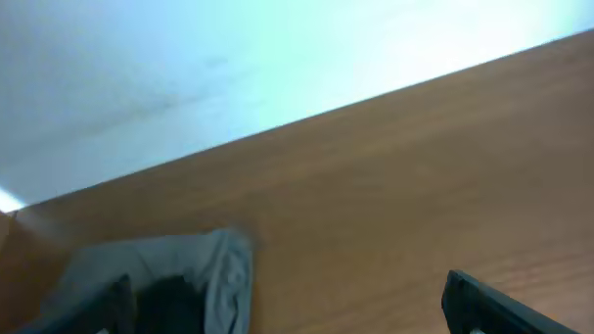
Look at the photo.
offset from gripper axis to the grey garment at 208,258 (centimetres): left: 11.3, down: 21.9
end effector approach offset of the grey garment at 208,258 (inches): 10.7
